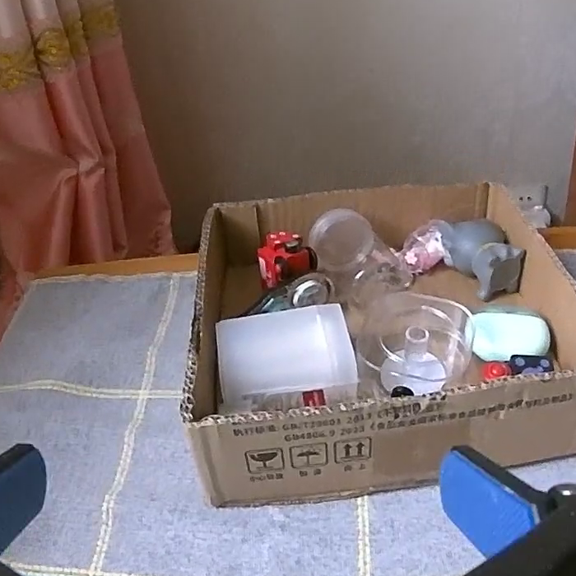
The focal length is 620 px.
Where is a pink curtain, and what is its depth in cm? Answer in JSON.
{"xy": [37, 42], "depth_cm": 61.7}
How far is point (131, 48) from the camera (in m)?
0.942
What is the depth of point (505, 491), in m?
0.104
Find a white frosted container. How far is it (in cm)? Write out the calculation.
Pixel: (284, 350)
Edges: (217, 362), (354, 353)
Size in the image = sqrt((354 - 217)^2 + (362 - 353)^2) = 137 px
Real size ≈ 8.4 cm
Depth = focal length * real size / size in the image = 620 * 8.4 / 137 = 38.0 cm
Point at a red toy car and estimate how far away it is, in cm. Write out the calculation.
Pixel: (281, 256)
Edges: (258, 263), (311, 254)
Size in the image = sqrt((311 - 258)^2 + (263 - 254)^2) = 54 px
Real size ≈ 4.0 cm
Depth = focal length * real size / size in the image = 620 * 4.0 / 54 = 45.9 cm
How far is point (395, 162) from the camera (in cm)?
103.0
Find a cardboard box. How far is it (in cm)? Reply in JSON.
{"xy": [403, 441], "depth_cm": 32.2}
